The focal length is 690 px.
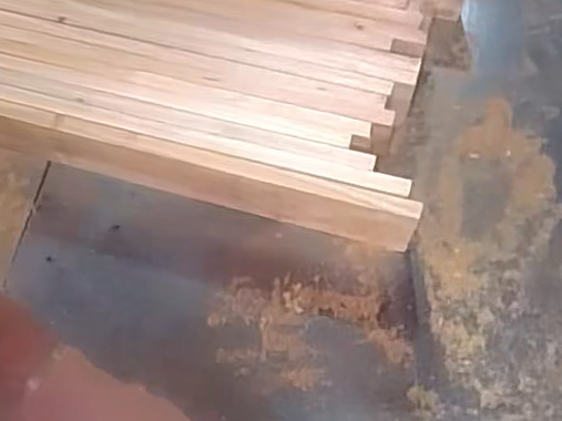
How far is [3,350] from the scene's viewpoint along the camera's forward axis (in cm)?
46.4

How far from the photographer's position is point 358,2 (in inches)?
30.03

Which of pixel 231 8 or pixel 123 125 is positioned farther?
pixel 231 8

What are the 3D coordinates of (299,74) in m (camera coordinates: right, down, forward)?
(0.019, -0.141, 0.723)

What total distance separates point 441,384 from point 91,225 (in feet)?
1.22

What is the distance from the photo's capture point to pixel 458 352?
643mm

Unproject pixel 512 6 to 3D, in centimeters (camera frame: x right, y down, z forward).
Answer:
(28.3, -25.1, 87.9)

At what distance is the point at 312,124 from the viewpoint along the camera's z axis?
68.8cm

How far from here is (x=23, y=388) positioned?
1.516 feet

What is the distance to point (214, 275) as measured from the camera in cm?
67.2

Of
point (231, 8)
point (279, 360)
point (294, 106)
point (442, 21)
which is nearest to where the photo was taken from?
point (279, 360)

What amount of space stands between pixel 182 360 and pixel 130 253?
0.12 meters

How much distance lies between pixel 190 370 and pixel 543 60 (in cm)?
54.4

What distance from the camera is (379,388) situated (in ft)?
2.04

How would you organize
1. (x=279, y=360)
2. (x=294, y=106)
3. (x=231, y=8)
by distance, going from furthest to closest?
(x=231, y=8) > (x=294, y=106) > (x=279, y=360)

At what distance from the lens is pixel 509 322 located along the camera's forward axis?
25.98 inches

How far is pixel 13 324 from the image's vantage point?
47.1 centimetres

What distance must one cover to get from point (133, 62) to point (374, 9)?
266 mm

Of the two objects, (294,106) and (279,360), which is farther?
(294,106)

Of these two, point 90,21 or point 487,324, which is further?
point 90,21

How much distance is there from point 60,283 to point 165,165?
0.508 ft

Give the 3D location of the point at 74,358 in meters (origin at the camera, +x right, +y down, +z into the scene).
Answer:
(-0.146, 0.105, 0.481)

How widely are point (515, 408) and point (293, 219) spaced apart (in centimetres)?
26.4
